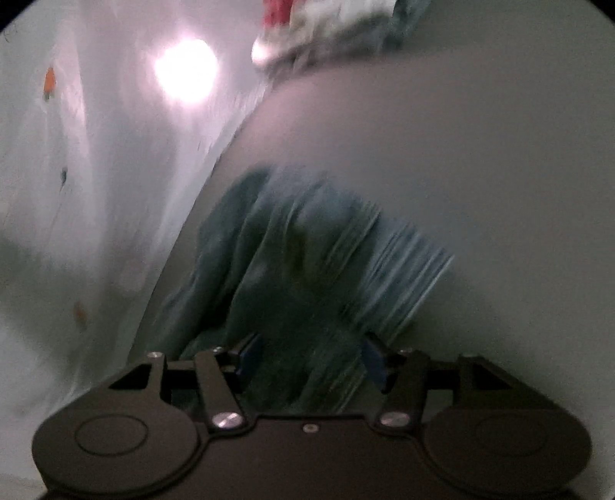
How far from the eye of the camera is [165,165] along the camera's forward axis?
1.515 ft

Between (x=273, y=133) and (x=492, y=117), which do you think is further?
(x=273, y=133)

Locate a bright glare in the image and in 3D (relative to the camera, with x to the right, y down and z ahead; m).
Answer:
(186, 71), at (-0.235, -0.358, 0.399)

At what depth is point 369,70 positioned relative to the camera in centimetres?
30.1

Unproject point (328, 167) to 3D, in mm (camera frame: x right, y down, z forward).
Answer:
(13, -102, 283)

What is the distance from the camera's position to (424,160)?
8.13 inches

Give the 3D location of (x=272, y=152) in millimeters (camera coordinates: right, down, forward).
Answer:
(-60, -162, 382)

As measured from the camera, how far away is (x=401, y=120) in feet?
0.774

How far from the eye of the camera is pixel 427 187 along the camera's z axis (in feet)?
0.649

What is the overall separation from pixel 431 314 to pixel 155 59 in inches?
22.17

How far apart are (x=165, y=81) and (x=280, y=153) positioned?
28.7cm

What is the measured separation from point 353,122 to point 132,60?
41.7 cm

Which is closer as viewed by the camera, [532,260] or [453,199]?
[532,260]

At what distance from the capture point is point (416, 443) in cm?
4.8

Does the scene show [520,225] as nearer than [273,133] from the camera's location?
Yes

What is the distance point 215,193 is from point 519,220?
0.444 m

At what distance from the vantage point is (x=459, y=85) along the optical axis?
0.661 ft

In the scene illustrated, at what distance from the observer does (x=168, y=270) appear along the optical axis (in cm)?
50.3
